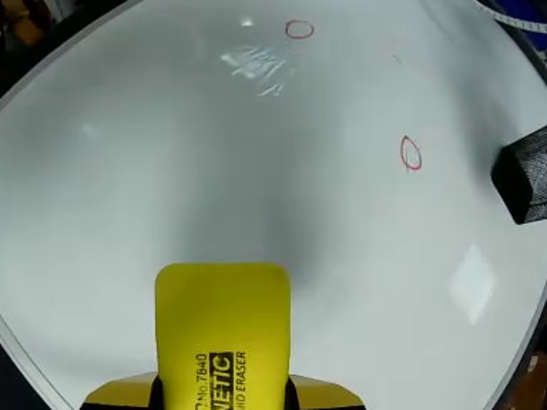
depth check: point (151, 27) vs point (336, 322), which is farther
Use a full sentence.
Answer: Of point (151, 27) and point (336, 322), the camera is farther from point (151, 27).
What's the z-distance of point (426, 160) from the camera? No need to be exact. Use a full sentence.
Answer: In this image, the depth of point (426, 160) is roughly 25cm.
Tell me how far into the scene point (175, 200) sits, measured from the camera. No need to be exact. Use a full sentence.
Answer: Looking through the camera, point (175, 200) is about 20cm away.
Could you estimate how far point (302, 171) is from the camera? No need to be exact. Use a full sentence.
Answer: From the viewpoint of this photo, point (302, 171) is 22cm away.
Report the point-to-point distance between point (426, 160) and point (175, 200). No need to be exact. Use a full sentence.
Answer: Point (175, 200) lies at a distance from point (426, 160) of about 22cm.
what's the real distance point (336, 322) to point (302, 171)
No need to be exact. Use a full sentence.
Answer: The actual distance between point (336, 322) and point (302, 171) is close to 11cm.
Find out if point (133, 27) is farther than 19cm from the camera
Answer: Yep.
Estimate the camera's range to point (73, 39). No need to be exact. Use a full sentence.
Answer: Relative to the camera, point (73, 39) sits at a depth of 22cm.
